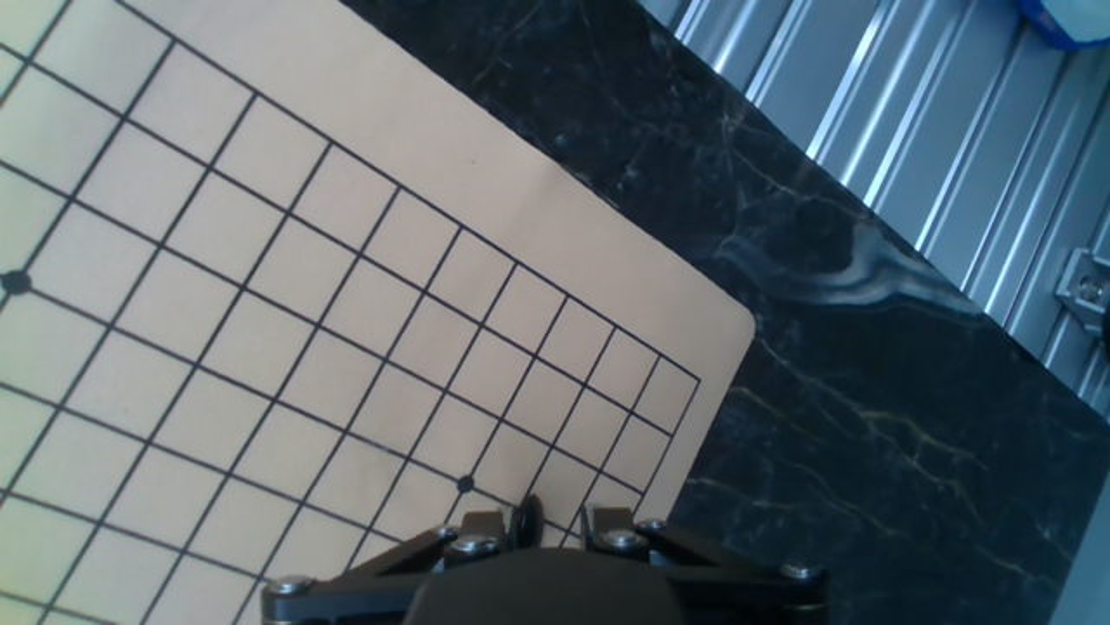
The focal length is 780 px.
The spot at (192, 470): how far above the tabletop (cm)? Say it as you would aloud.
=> Zero centimetres
